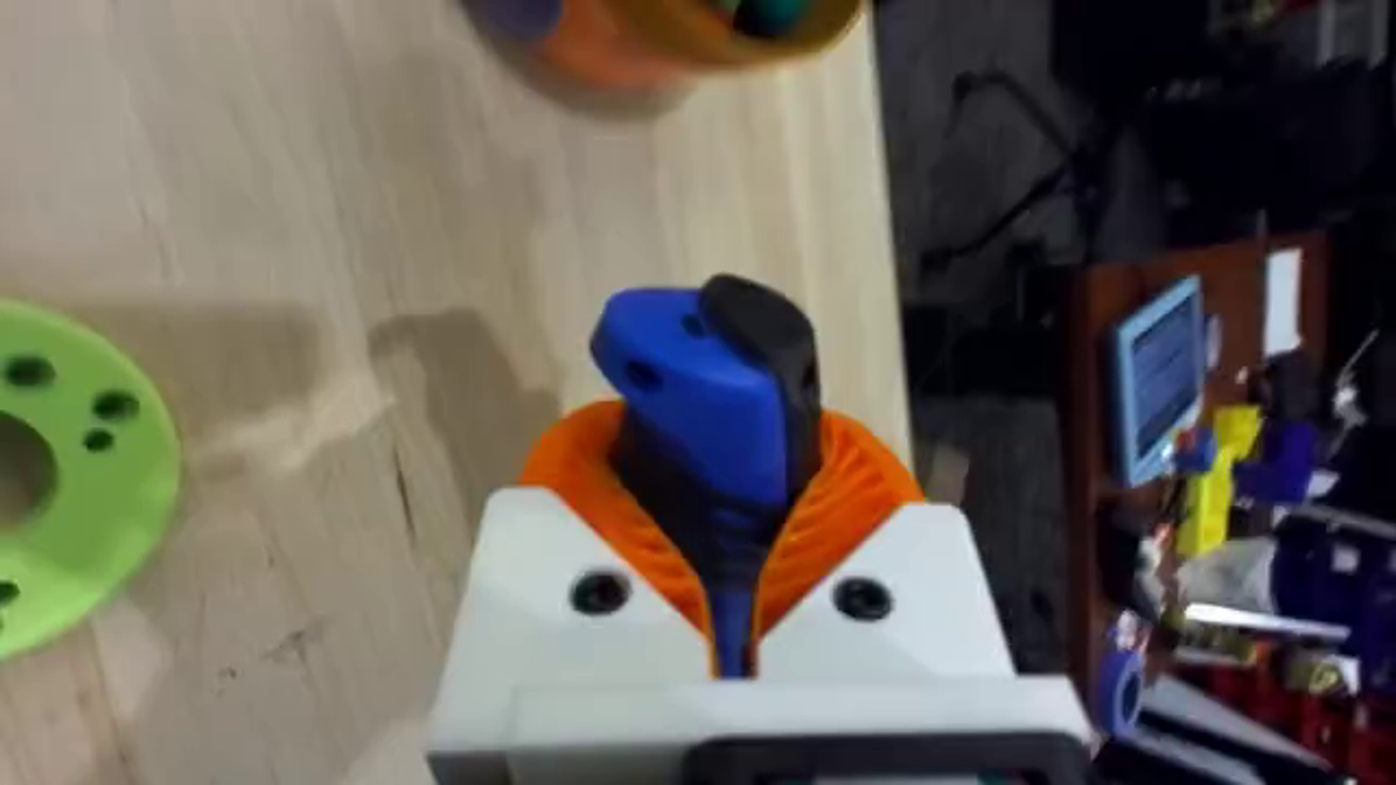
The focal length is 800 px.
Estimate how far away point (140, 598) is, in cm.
22.5
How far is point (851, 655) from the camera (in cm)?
12.5
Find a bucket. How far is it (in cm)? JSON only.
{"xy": [633, 44], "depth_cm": 24.9}
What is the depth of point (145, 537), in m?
0.208
